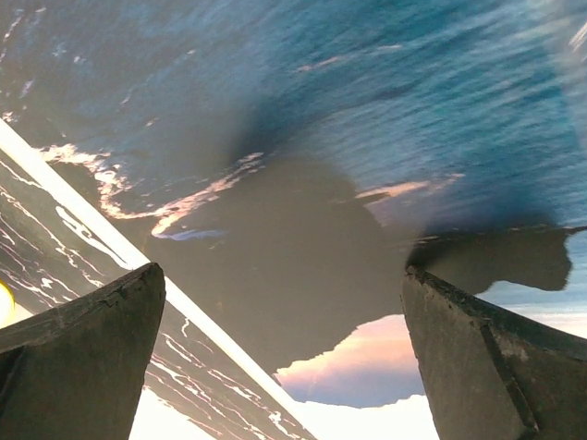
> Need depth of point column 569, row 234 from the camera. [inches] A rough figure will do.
5
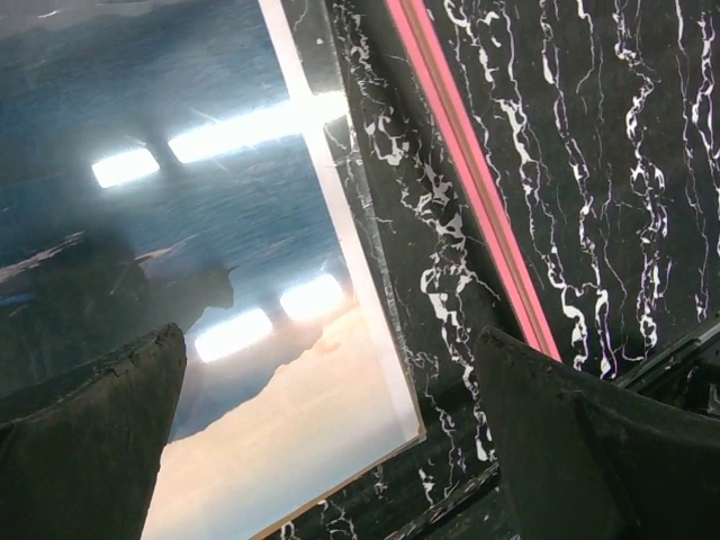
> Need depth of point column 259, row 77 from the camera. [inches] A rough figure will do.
13
